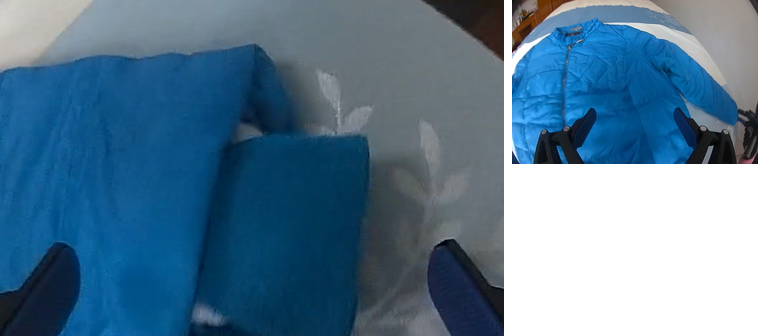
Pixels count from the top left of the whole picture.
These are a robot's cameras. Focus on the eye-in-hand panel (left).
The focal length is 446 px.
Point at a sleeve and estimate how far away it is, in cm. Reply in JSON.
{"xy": [289, 227], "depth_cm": 10.8}
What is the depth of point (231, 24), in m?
0.161
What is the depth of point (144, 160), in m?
0.126
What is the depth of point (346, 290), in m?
0.104
